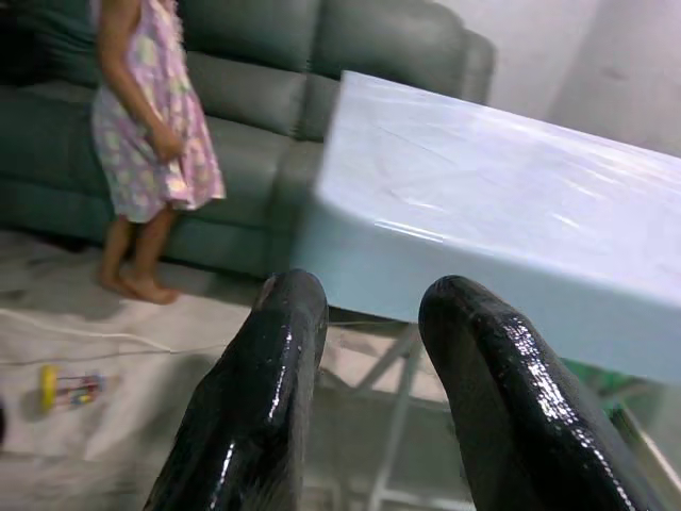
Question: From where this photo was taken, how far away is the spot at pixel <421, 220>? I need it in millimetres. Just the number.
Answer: 200

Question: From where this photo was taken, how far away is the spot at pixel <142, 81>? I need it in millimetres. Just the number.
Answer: 875

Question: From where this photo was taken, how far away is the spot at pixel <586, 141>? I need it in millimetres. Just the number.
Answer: 720

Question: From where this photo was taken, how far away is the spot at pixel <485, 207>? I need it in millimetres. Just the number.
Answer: 252

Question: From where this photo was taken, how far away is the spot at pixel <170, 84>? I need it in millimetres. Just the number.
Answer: 906

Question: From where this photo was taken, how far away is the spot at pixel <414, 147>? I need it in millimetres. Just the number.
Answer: 357

